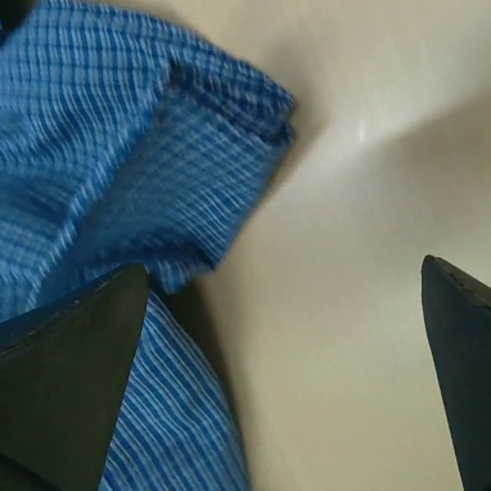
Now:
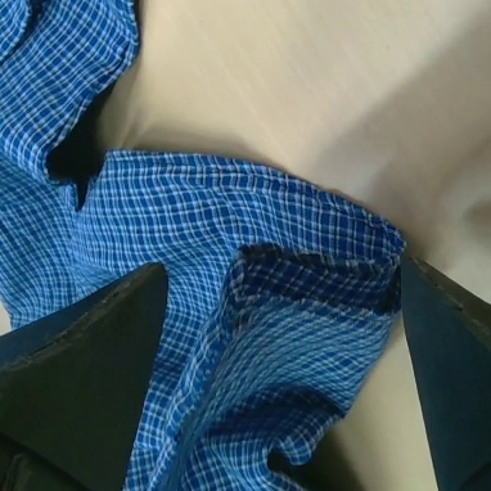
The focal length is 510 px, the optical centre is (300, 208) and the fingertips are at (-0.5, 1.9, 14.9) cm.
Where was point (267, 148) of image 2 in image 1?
[195, 18]
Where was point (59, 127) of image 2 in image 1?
out of view
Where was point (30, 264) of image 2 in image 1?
out of view
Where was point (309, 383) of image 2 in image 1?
[189, 228]
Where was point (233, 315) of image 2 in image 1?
[154, 106]
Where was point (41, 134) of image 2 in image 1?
out of view
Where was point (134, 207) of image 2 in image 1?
[57, 53]
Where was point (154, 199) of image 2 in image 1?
[81, 46]
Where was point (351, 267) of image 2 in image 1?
[251, 102]
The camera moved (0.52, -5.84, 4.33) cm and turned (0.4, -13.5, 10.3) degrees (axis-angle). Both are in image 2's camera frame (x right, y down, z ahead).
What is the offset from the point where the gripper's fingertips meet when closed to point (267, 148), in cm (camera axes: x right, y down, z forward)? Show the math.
Match in image 1: (195, 18)
Lens distortion: small
Corrected for the turn = (195, 18) rotated by (-0.4, 13.5, -10.3) degrees = (285, 38)
Parallax in y = 38 - 148 = -110 px
Pixels from centre = 38 - 208 = -170 px
Depth = (focal length × move down - pixels from centre × move ahead) / parallax = (510 × (-5.84) - (-170) × 4.33) / (-110) = (-2978.4 - (-736.1)) / (-110) = -2242.3 / (-110) = 20.4 cm
Right of the camera = (x - centre x) × depth / focal length = (267 - 300) × 20.4 / 510 = -1.3 cm
Down from the camera = (y - centre y) × depth / focal length = (148 - 208) × 20.4 / 510 = -2.4 cm
Offset = (right, down, depth) - fingertips = (-1.3, -2.4, 20.4) - (-0.5, 1.9, 14.9) = (-0.8, -4.3, 5.5) cm
Between the fingers? no
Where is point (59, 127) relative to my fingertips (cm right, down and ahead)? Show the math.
Match in image 1: out of view, so can't triangulate
Estimated depth ≈ 22.6 cm
Right of the camera = (x - centre x) × depth / focal length = (59 - 300) × 22.6 / 510 = -10.7 cm
Down from the camera = (y - centre y) × depth / focal length = (127 - 208) × 22.6 / 510 = -3.6 cm
Offset = (right, down, depth) - fingertips = (-10.7, -3.6, 22.6) - (-0.5, 1.9, 14.9) = (-10.2, -5.5, 7.7) cm
Between the fingers? no
